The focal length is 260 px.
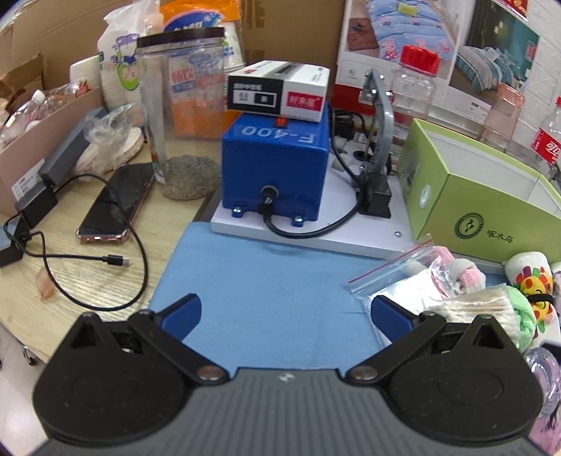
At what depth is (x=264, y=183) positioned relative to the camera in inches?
9.44

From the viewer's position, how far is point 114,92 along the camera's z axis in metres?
0.35

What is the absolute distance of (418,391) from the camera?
4.8cm

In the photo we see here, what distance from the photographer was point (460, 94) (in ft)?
1.19

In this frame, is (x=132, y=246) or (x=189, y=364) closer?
(x=189, y=364)

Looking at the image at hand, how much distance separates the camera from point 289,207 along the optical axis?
25.5 cm

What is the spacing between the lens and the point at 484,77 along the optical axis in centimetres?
32.3

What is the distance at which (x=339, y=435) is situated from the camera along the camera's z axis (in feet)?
0.13

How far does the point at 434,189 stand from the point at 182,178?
272 millimetres

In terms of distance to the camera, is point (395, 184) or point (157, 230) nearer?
point (157, 230)

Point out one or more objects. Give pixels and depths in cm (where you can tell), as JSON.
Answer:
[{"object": "phone", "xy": [112, 207], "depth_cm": 27.0}, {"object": "tall clear jar", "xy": [182, 116]}, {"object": "blue mat", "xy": [267, 281], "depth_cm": 22.6}, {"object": "green box", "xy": [473, 196], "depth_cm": 20.0}]

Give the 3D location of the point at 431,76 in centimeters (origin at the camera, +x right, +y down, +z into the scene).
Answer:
(19.4, -21.2, 26.8)

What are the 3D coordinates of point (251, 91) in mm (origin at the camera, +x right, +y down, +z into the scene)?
(-37, -143, 233)

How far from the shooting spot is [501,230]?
214 mm

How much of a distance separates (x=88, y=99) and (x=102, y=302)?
390 mm

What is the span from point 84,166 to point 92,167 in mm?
14

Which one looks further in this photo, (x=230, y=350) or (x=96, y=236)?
(x=96, y=236)

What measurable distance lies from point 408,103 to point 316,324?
1.005 feet
